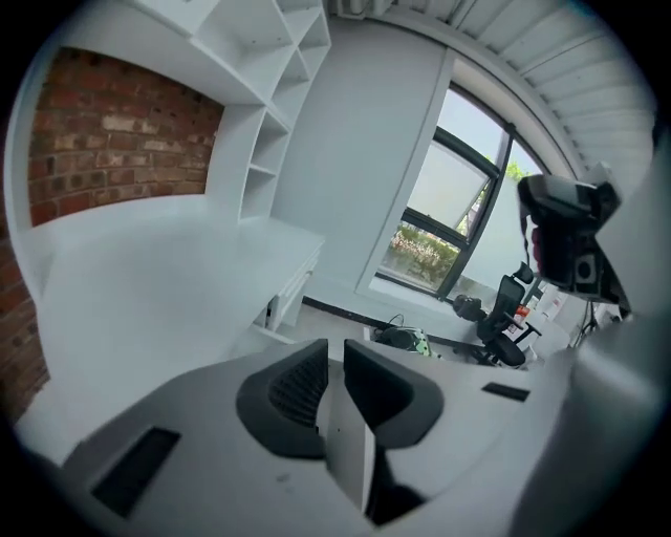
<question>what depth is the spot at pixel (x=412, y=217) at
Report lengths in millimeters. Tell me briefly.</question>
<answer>The spot at pixel (x=412, y=217) sits 1342 mm from the camera.</answer>
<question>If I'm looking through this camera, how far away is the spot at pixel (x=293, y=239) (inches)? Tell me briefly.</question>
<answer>The spot at pixel (x=293, y=239) sits 26.5 in from the camera.</answer>
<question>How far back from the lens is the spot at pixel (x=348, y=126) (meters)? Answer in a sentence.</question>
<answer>The spot at pixel (x=348, y=126) has a depth from the camera of 0.908 m.</answer>
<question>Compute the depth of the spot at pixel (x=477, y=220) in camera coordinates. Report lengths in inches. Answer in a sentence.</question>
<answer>In this image, the depth of the spot at pixel (x=477, y=220) is roughly 50.5 in.</answer>
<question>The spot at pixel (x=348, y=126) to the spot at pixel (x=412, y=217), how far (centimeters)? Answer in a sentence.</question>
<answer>The segment joining the spot at pixel (x=348, y=126) and the spot at pixel (x=412, y=217) has a length of 93.1 cm.</answer>
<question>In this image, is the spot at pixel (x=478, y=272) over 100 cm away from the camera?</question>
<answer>yes</answer>
